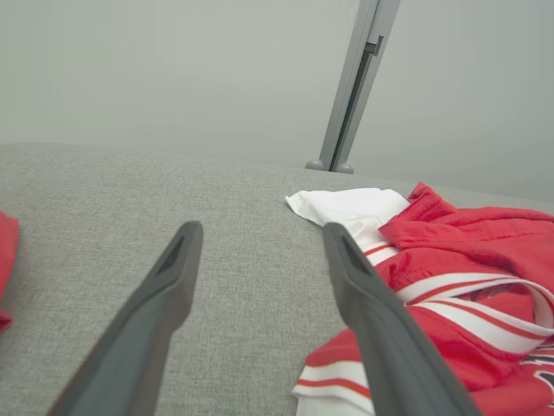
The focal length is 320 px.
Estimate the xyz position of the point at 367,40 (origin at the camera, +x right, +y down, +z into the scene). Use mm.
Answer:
(168, -313, 602)

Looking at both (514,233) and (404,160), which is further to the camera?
(404,160)

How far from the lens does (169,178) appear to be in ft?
1.142

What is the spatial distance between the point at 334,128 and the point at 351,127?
0.036 metres

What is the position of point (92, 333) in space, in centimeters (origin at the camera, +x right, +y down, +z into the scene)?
(-11.0, 7.4, 18.5)

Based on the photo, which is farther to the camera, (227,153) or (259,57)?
(227,153)

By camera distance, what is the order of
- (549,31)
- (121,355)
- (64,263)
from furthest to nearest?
(549,31)
(64,263)
(121,355)

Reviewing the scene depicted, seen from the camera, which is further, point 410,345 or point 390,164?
point 390,164

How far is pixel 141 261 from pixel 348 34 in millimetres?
552

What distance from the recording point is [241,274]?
236 mm

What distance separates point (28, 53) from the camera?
0.596 metres

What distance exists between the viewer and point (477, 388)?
150 mm

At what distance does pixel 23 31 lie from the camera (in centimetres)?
57.3

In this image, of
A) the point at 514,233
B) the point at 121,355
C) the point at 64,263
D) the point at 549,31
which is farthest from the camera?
the point at 549,31

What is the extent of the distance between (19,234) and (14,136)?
61.9cm

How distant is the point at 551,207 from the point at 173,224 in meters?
0.511

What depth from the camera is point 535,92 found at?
640 millimetres

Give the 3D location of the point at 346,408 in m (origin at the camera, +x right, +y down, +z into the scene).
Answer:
(0.028, 0.080, 0.126)

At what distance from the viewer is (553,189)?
0.768 m

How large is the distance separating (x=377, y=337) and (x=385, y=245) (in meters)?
0.188

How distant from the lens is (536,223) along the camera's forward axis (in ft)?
0.863

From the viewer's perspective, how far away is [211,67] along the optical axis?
2.022 feet

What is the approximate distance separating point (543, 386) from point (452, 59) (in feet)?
2.053
